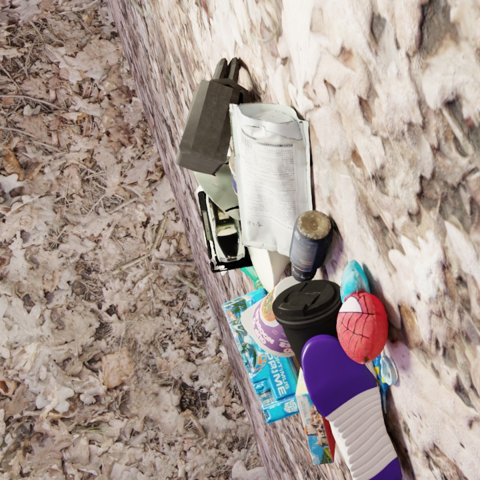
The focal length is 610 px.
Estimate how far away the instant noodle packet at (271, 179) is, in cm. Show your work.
Edge pixels: (274, 103), (283, 255)
Physical size parallel to the image plane ~ 23.4 cm
Size in the image = sqrt((283 - 274)**2 + (255 - 103)**2) = 152 px
Distance from the camera = focal length * physical size / size in the image = 610 * 23.4 / 152 = 93.9 cm
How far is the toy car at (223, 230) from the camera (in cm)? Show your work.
Edge pixels: (198, 188), (215, 272)
Physical size parallel to the image plane ~ 17.6 cm
Size in the image = sqrt((215 - 198)**2 + (272 - 188)**2) = 86 px
Distance from the camera = focal length * physical size / size in the image = 610 * 17.6 / 86 = 124.8 cm
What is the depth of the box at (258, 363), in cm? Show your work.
Edge pixels: (242, 295), (290, 416)
Physical size parallel to the image plane ~ 25.4 cm
Size in the image = sqrt((290 - 242)**2 + (416 - 295)**2) = 130 px
Distance from the camera = focal length * physical size / size in the image = 610 * 25.4 / 130 = 119.2 cm
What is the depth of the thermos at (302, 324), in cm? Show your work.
Edge pixels: (277, 320), (339, 289)
Physical size parallel to the image plane ~ 10.8 cm
Size in the image = sqrt((339 - 277)**2 + (320 - 289)**2) = 69 px
Distance from the camera = focal length * physical size / size in the image = 610 * 10.8 / 69 = 95.5 cm
